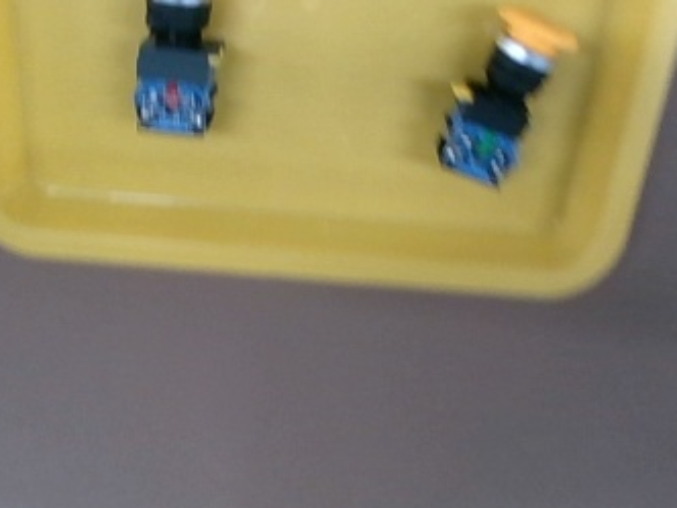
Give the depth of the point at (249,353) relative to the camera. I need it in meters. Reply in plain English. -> Along the camera's viewing axis, the point at (249,353) is 0.460 meters out.
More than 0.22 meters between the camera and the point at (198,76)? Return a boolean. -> true
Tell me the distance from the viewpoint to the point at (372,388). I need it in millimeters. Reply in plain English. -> The distance from the camera to the point at (372,388) is 469 millimeters.
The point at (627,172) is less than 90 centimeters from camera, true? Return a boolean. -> true
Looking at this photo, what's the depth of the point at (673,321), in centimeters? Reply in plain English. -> In this image, the depth of the point at (673,321) is roughly 45.0 centimeters.
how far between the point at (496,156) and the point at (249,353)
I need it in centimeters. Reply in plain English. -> From the point at (496,156) to the point at (249,353) it is 18.3 centimeters.
